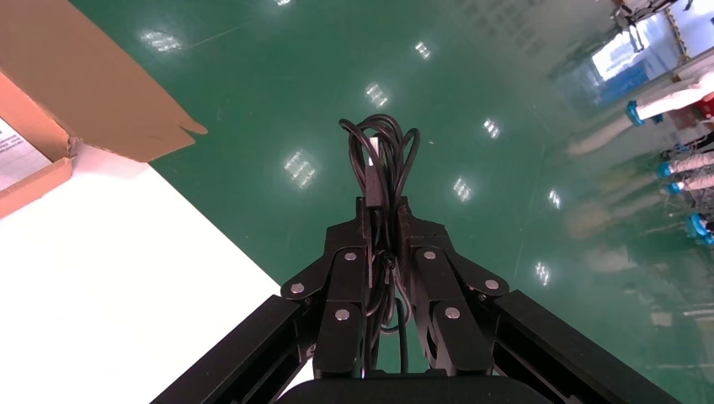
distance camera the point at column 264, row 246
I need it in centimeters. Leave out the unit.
47.1

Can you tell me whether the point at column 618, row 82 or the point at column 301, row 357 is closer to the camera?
point at column 301, row 357

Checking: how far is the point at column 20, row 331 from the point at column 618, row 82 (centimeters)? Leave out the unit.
165.2

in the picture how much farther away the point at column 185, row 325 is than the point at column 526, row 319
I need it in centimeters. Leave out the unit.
29.9

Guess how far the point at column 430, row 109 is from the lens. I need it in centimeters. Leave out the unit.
76.9

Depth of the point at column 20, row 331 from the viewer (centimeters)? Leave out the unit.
31.2

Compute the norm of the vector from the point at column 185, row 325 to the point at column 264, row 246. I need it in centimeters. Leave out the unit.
12.9

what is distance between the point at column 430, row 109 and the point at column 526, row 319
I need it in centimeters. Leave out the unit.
72.7

